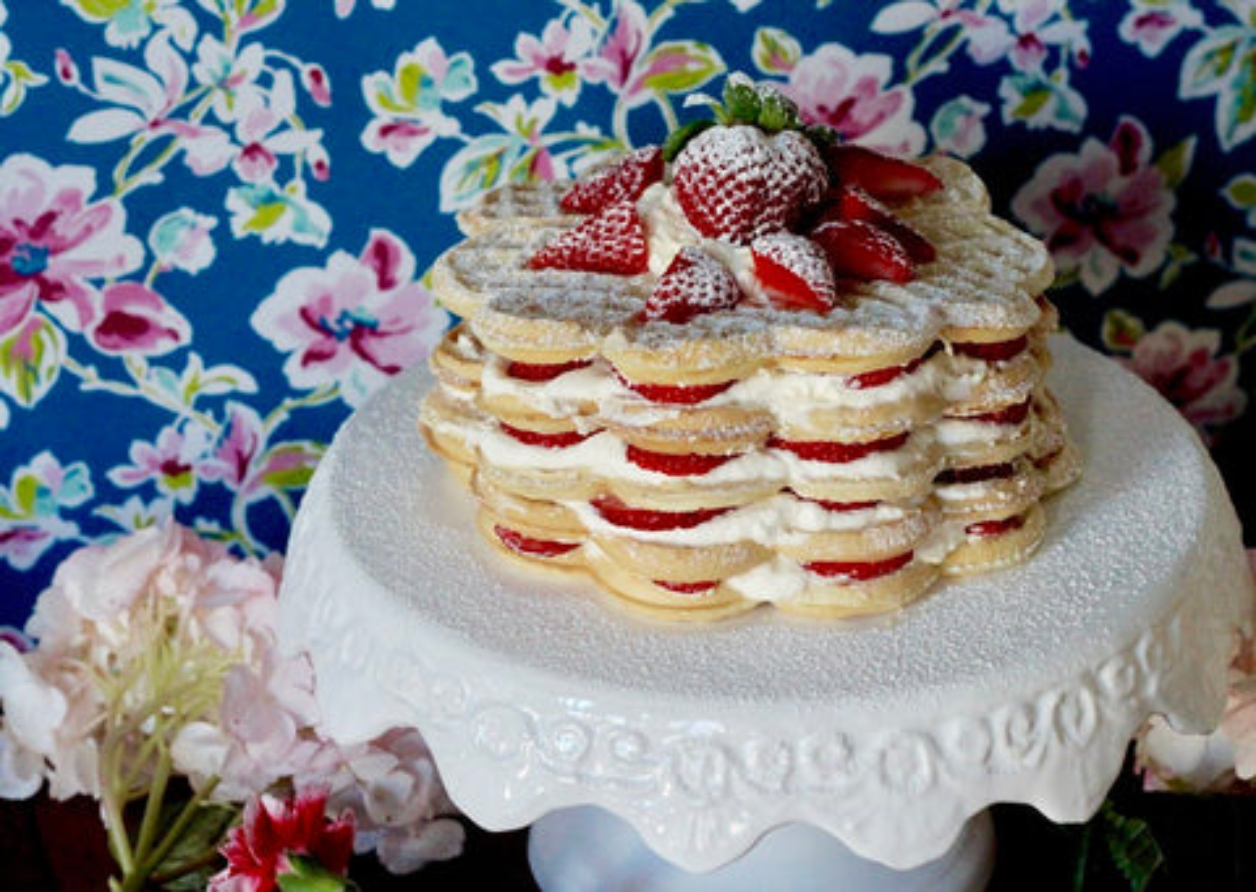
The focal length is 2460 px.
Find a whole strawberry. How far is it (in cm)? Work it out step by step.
Location: (747, 168)
Endpoints: (710, 236), (783, 98)
Apparent size = √((783 − 710)² + (236 − 98)²) = 156 px
True size ≈ 4.4 cm
Distance from the camera = focal length × true size / apparent size = 2460 × 4.4 / 156 = 69.4 cm
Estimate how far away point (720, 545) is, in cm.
65.9
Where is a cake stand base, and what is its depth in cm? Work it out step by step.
Location: (765, 864)
Endpoints: (529, 854), (990, 869)
Apparent size = √((990 − 529)² + (869 − 854)²) = 461 px
True size ≈ 13.9 cm
Distance from the camera = focal length × true size / apparent size = 2460 × 13.9 / 461 = 74.2 cm
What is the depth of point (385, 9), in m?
0.844
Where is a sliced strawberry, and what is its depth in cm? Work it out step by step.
Location: (652, 516)
Endpoints: (595, 508), (726, 511)
Apparent size = √((726 − 595)² + (511 − 508)²) = 131 px
True size ≈ 3.6 cm
Distance from the camera = focal length × true size / apparent size = 2460 × 3.6 / 131 = 67.6 cm
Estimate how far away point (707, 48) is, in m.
0.870
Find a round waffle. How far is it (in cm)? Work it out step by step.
Location: (752, 388)
Endpoints: (433, 367), (1055, 404)
Apparent size = √((1055 − 433)² + (404 − 367)²) = 623 px
True size ≈ 17.0 cm
Distance from the camera = focal length × true size / apparent size = 2460 × 17.0 / 623 = 67.1 cm
